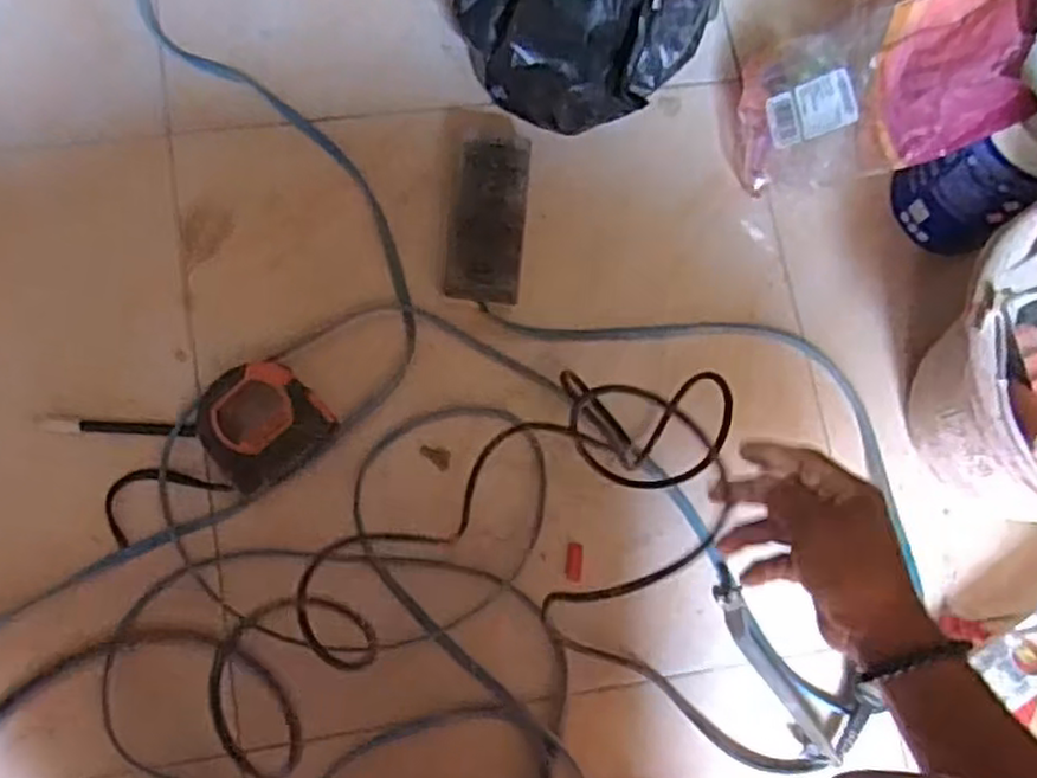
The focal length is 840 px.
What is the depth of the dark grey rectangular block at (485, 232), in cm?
67.5
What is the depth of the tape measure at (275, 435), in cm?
62.8
